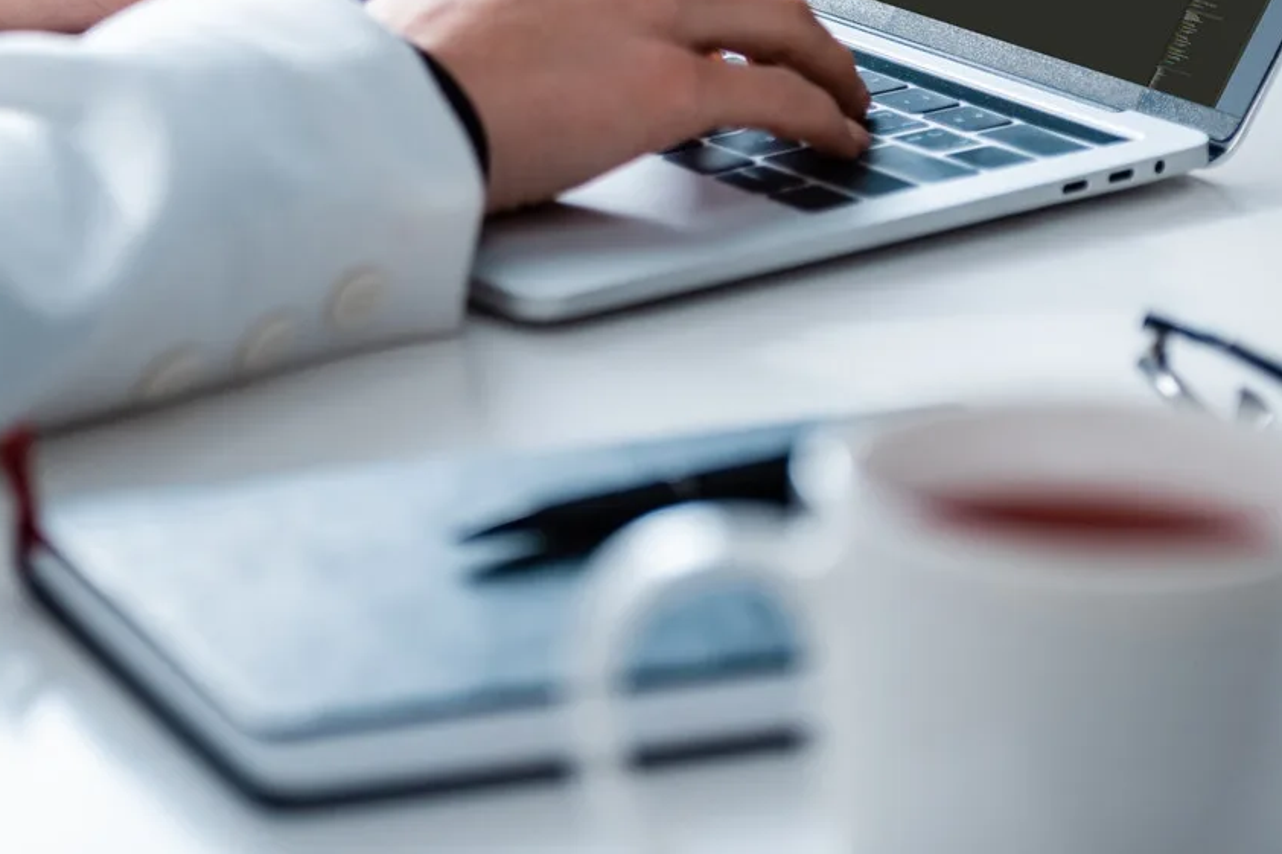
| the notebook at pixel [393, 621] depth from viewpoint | 89.9 centimeters |
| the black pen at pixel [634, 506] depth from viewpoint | 93.2 centimeters |
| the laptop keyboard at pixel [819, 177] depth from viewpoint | 115.3 centimeters |
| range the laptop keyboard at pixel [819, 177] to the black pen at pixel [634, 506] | 23.4 centimeters |
